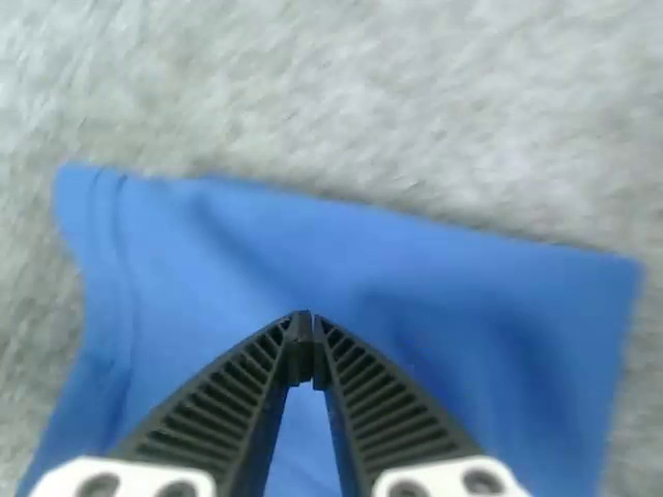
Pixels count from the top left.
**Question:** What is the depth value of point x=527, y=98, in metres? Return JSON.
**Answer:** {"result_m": 0.157}

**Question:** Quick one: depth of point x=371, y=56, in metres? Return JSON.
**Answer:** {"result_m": 0.167}

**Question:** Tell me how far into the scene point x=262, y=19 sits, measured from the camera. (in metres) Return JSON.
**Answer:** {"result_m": 0.174}

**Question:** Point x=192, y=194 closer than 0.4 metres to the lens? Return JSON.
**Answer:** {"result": true}

